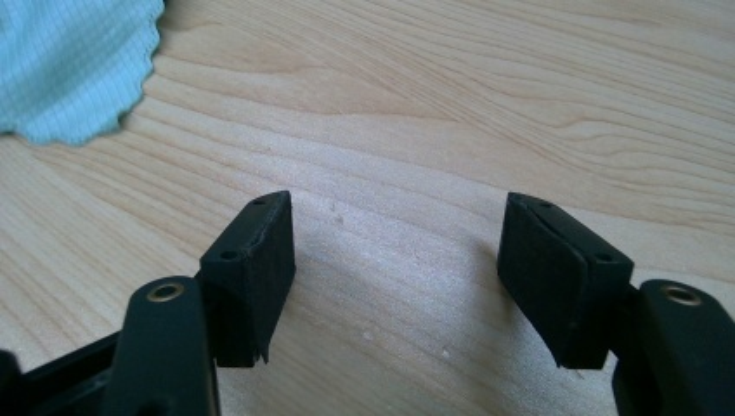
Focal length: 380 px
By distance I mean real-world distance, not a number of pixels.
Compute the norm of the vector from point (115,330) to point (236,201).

4.6 cm

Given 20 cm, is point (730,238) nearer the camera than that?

yes

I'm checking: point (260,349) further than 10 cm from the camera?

no

